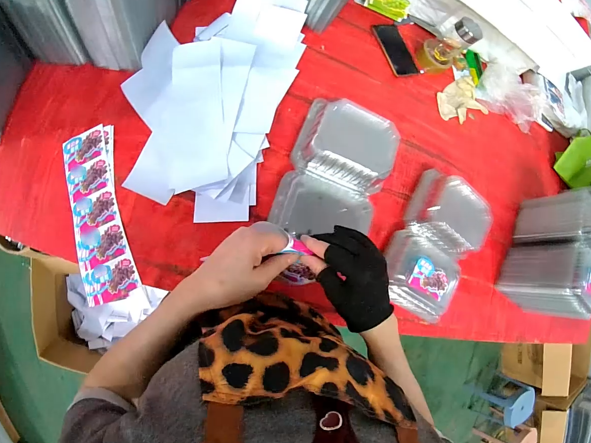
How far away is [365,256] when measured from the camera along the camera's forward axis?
0.347m

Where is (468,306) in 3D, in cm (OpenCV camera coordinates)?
(42.8, 21.2, 66.7)

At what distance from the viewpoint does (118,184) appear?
515 mm

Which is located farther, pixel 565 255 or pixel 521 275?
pixel 521 275

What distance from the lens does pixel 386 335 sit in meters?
0.357

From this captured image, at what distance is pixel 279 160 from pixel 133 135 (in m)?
0.299

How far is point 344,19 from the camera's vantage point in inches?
26.18

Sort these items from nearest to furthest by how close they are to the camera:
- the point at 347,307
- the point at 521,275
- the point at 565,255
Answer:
the point at 347,307, the point at 565,255, the point at 521,275

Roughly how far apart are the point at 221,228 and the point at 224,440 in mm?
418

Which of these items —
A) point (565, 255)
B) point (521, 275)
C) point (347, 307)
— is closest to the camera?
point (347, 307)

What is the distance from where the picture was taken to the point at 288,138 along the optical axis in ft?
1.964

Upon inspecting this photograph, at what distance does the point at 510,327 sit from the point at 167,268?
2.985 ft

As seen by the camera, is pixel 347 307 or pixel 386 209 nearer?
pixel 347 307

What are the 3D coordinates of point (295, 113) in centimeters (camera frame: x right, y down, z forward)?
(-0.6, -22.0, 60.8)

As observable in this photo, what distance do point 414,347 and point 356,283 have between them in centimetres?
182.8

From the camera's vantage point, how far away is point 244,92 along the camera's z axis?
22.74 inches

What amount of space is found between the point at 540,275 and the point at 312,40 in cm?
78.7

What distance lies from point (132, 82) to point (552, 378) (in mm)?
2661

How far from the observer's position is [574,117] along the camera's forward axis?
792mm

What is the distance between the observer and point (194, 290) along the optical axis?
0.314 metres

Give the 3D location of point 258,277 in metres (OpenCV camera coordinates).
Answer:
(-0.041, 0.060, 0.330)

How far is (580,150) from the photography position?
72.4cm
